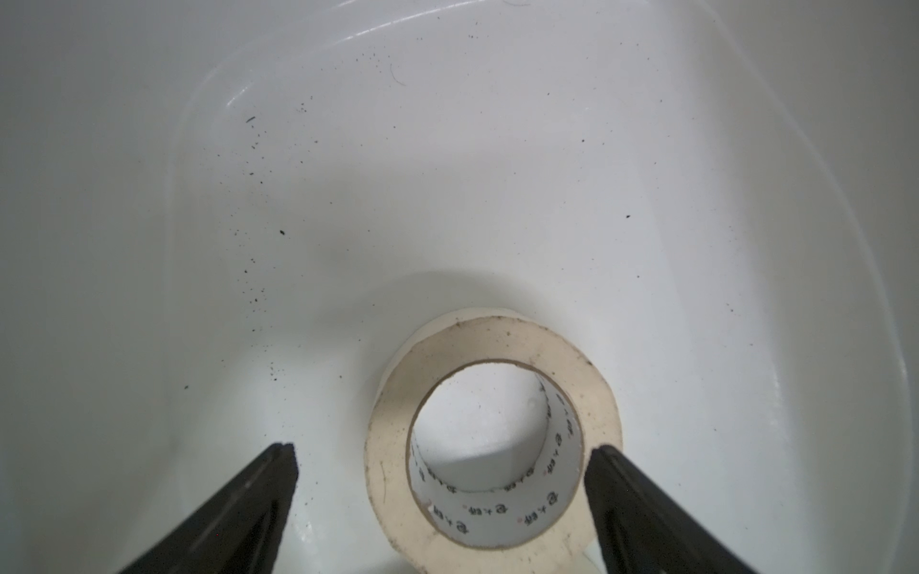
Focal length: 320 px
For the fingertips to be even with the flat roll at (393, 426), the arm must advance 0.034 m.
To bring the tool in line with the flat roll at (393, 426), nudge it left.
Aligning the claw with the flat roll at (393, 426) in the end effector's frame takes 0.023 m to the left and 0.028 m down.
